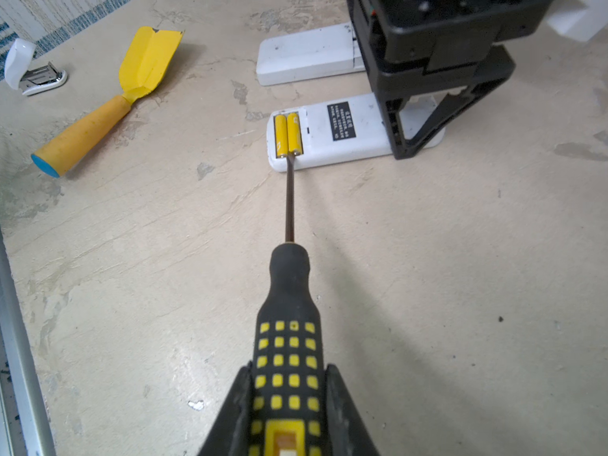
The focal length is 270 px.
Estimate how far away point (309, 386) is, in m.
0.073
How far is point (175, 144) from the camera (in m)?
0.258
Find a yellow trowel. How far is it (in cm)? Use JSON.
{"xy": [154, 45], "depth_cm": 31.2}
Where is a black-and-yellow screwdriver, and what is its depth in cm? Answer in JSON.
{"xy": [288, 424], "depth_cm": 6.7}
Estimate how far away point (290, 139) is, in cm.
20.1
